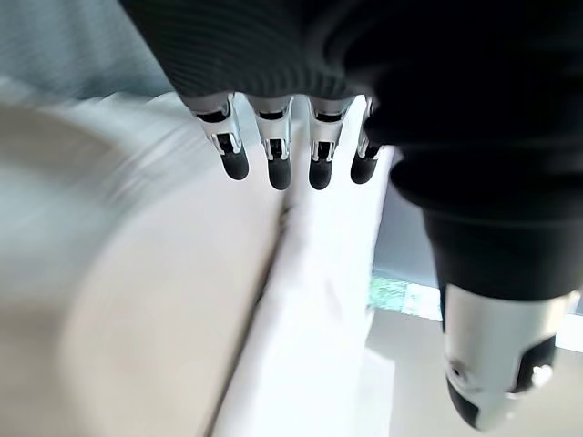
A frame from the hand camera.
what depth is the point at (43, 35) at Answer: ~173 mm
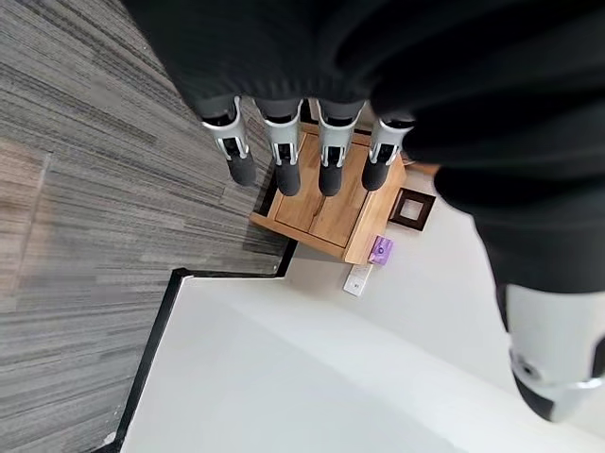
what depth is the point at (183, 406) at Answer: ~793 mm
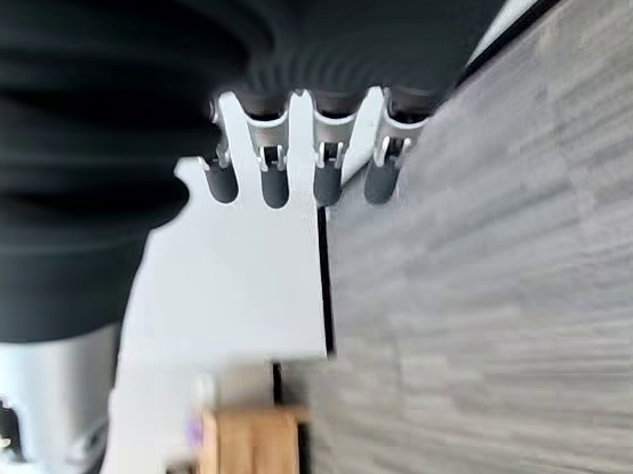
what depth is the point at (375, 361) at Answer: ~1067 mm
